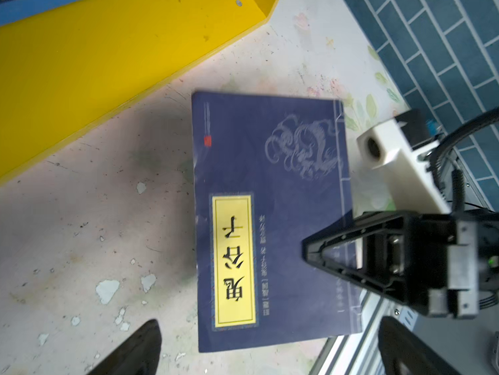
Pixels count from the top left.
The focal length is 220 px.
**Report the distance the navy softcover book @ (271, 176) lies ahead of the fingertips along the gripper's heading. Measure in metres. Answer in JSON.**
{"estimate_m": 0.107}

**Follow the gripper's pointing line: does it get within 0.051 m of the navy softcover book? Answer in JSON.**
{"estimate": true}

